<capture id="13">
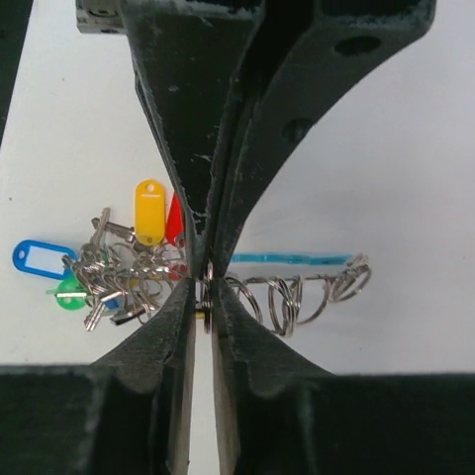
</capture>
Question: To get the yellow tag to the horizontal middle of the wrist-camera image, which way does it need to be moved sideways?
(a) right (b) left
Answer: (a) right

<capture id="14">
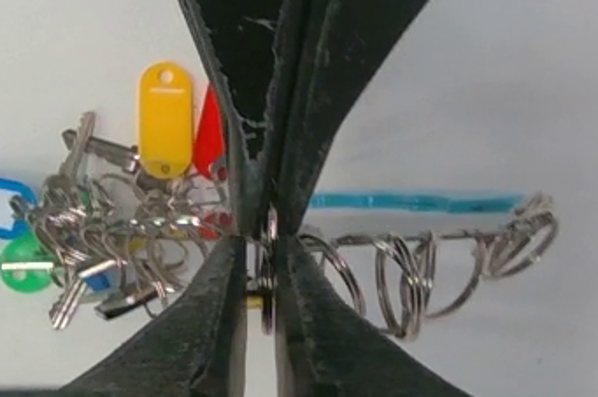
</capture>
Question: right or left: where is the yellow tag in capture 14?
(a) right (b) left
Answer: (b) left

